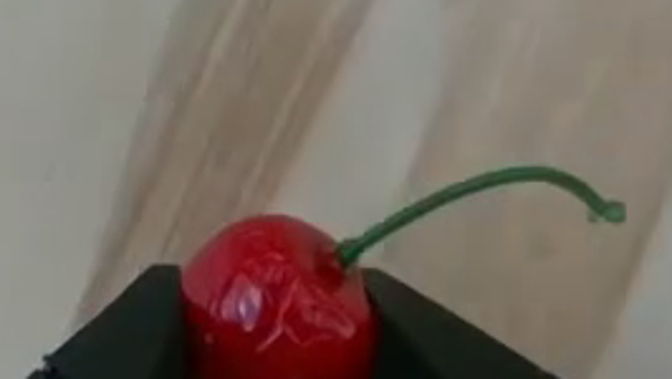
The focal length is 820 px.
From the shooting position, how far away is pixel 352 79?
5.22 inches

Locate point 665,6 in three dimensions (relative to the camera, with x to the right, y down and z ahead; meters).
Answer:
(0.052, -0.030, 0.143)

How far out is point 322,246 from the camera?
3.84 inches

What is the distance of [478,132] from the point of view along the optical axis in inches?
5.48

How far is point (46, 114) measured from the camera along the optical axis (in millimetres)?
122

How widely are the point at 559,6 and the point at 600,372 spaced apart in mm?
63

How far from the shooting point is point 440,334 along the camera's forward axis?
3.44 inches

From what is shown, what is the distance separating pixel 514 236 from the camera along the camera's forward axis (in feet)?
0.472

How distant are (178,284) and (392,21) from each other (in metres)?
0.059

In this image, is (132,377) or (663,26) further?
(663,26)

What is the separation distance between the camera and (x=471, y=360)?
0.266ft

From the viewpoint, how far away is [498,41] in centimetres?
13.7

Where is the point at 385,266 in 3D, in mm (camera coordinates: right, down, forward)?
(7, 13, 139)

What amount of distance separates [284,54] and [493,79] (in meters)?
0.034

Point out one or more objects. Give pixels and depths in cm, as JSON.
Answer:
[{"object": "small red cherry", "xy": [276, 324], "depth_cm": 9.0}, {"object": "curved green stem", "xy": [473, 185], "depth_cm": 14.0}]

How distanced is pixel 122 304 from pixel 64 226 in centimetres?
4.1

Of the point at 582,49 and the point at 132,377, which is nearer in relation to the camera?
the point at 132,377

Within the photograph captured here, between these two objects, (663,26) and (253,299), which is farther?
(663,26)
